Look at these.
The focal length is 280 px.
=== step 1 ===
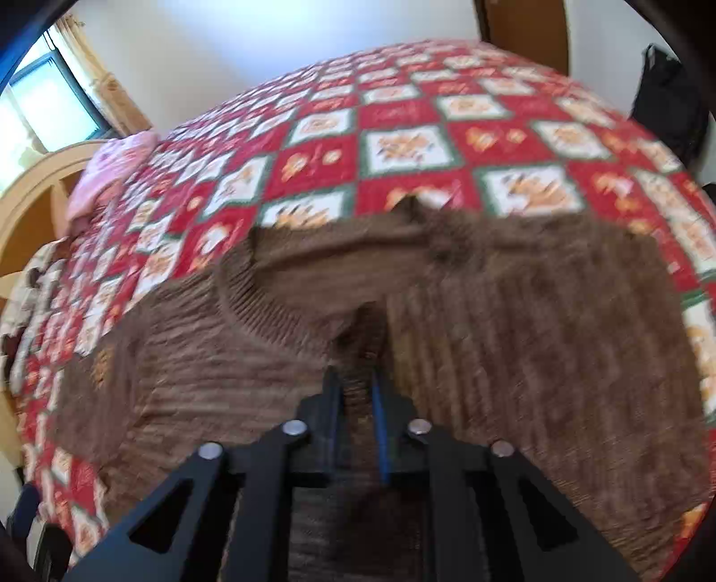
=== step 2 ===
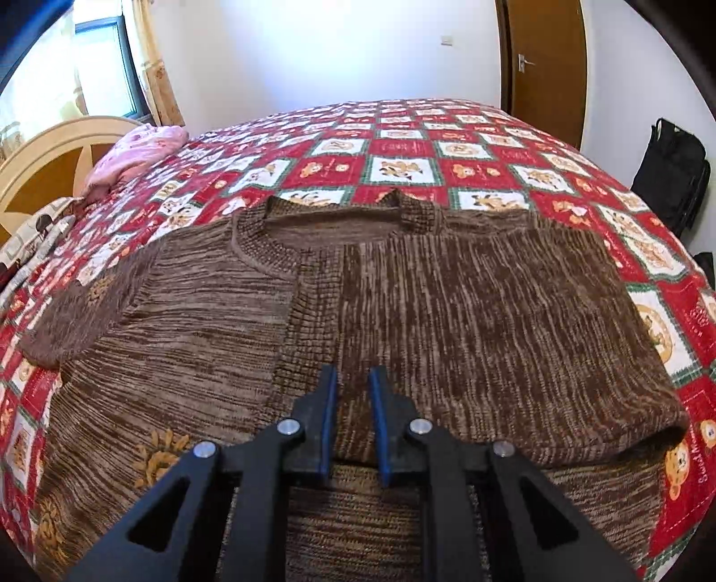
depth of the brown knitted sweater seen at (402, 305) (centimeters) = 14.6
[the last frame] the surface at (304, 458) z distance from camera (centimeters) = 6.7
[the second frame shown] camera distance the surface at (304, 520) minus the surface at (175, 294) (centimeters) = -9.7
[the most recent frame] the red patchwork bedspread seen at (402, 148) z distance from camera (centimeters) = 35.0
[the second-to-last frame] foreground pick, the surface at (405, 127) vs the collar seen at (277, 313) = collar seen at (277, 313)
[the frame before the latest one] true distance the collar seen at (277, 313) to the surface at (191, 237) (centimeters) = 17.0
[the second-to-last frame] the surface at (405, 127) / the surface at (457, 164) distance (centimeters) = 8.9
